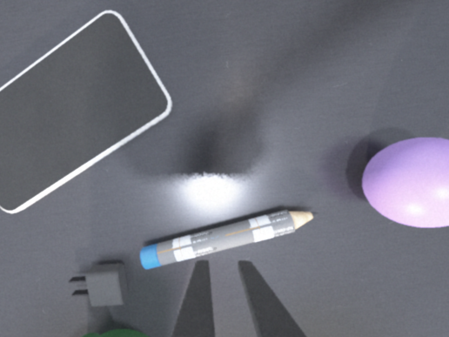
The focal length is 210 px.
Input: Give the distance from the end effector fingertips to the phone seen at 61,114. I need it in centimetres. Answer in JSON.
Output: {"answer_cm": 15.1}
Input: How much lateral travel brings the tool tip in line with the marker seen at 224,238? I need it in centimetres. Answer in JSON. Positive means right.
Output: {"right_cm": 1.0}
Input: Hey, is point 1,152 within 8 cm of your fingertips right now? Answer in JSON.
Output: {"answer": false}
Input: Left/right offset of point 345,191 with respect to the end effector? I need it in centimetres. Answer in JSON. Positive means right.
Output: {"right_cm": 10.7}
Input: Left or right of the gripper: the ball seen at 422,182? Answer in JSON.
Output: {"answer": "right"}
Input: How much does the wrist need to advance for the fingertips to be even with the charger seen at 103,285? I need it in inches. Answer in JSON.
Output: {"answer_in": 2.9}
